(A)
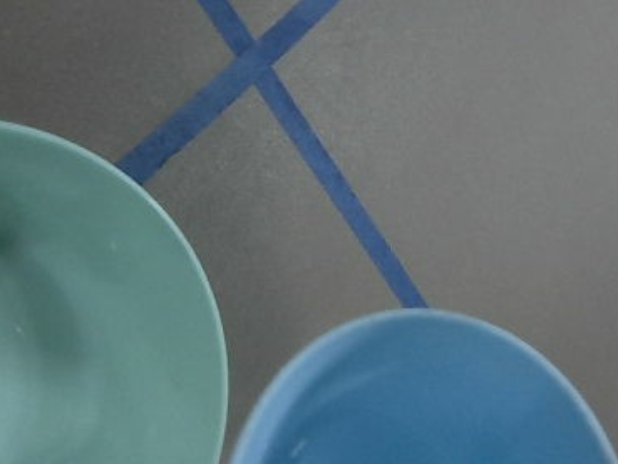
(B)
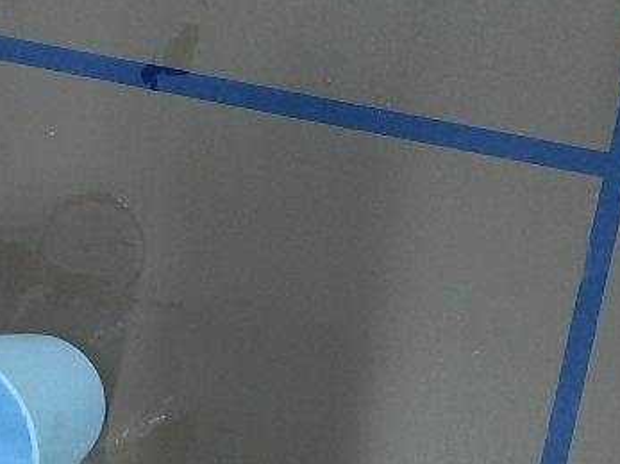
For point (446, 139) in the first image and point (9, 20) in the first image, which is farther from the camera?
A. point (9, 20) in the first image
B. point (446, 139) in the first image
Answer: B
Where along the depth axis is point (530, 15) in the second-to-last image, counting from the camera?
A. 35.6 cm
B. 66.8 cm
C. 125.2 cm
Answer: A
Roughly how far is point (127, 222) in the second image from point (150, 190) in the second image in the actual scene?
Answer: 1.6 cm
